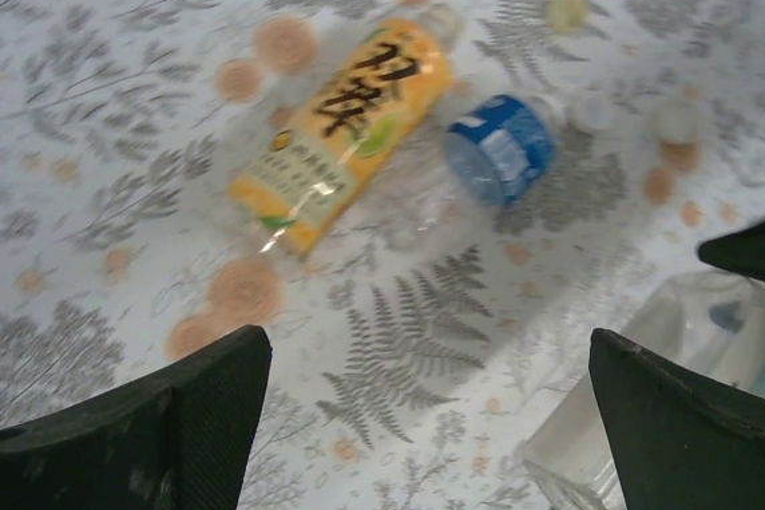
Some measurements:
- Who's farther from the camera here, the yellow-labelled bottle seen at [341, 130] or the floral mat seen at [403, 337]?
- The floral mat.
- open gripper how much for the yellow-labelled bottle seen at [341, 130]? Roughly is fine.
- 6 cm.
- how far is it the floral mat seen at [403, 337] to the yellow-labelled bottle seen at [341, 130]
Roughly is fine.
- 15 cm.
